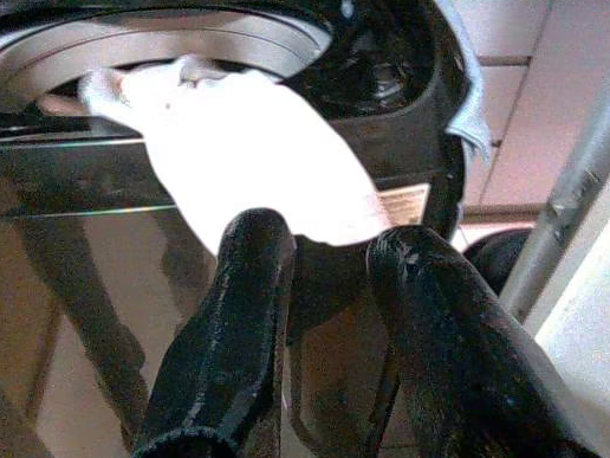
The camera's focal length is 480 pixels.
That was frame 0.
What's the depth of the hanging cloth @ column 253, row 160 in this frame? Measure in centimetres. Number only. 27.2
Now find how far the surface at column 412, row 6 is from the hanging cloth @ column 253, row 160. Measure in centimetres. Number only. 18.8
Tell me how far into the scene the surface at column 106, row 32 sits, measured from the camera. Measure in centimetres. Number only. 67.2
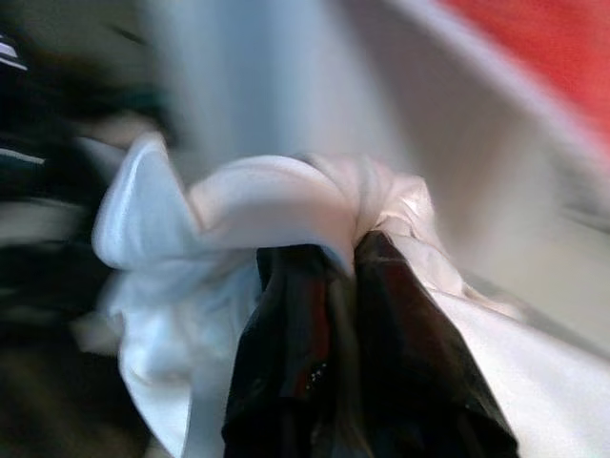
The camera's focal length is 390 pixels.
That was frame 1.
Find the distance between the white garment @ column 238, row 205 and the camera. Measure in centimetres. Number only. 8.9
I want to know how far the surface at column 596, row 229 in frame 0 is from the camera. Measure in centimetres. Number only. 29.7
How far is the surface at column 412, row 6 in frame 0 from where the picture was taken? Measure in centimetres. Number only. 35.4
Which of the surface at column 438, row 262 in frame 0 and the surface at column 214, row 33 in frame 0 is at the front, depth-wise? surface at column 438, row 262 in frame 0
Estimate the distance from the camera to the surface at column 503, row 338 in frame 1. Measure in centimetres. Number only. 9.0
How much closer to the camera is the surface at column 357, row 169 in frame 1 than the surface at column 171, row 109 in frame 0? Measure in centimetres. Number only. 17.8
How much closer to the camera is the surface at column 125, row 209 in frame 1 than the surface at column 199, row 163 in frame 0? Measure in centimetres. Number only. 17.9
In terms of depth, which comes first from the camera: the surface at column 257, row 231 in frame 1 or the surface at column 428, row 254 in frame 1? surface at column 257, row 231 in frame 1
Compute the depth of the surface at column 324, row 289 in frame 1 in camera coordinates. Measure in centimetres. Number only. 6.8
